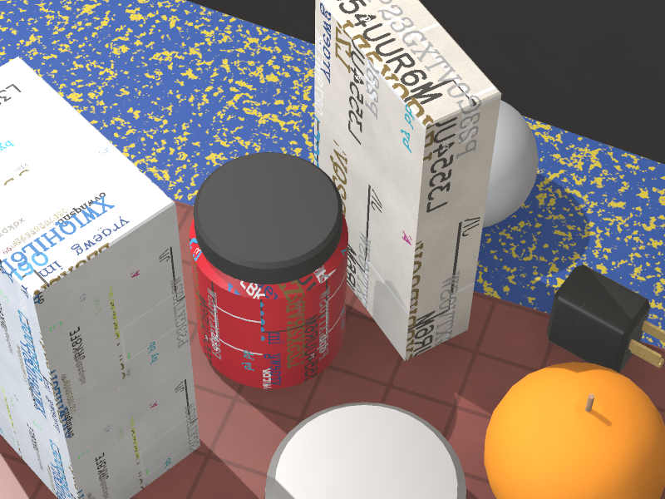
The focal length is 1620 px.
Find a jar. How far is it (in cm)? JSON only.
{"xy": [269, 269], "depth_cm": 67.5}
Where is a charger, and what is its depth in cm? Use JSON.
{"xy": [601, 321], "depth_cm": 73.2}
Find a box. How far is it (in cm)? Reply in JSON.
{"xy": [405, 161], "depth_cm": 66.1}
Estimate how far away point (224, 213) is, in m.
0.69
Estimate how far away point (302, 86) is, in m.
0.87
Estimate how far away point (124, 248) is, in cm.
58.6
